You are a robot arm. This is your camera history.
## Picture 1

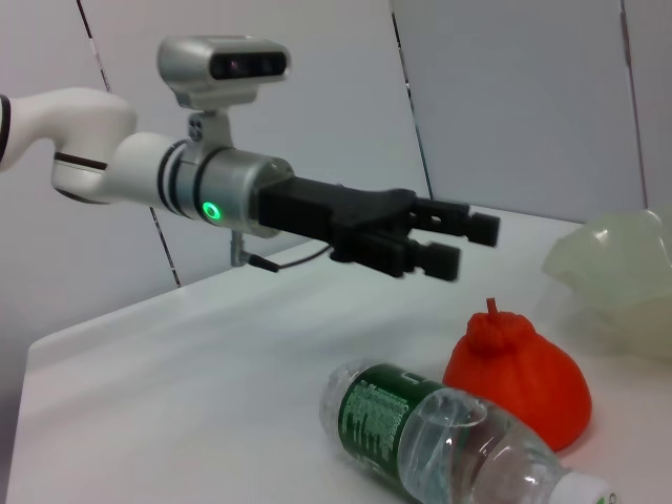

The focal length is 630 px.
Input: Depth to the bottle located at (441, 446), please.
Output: 31 cm.
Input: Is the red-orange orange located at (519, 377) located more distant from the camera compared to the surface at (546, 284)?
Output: No.
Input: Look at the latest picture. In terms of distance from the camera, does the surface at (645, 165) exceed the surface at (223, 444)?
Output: Yes.
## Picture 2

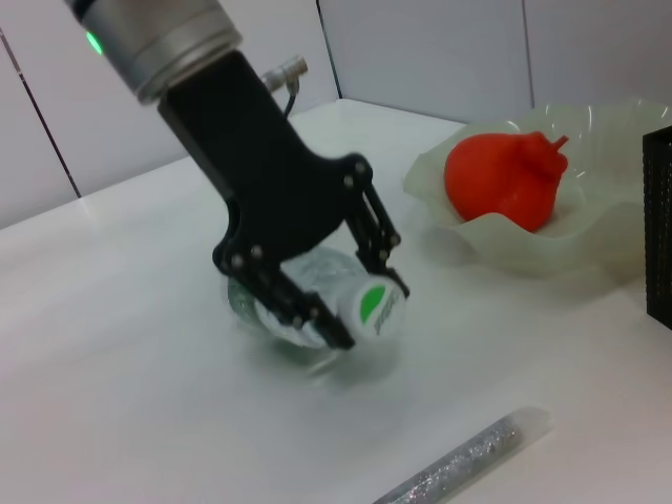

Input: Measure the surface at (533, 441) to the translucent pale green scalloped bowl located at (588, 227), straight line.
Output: 13 cm.
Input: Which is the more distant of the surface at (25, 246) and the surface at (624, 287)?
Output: The surface at (25, 246).
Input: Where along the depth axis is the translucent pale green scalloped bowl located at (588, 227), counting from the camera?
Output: 37 cm.
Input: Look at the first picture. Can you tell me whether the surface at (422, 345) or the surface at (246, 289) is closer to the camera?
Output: The surface at (422, 345).
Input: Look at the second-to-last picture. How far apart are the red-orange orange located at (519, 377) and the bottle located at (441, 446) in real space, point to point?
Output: 8 cm.
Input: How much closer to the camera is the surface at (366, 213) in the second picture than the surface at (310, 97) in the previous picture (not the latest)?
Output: 53 cm.
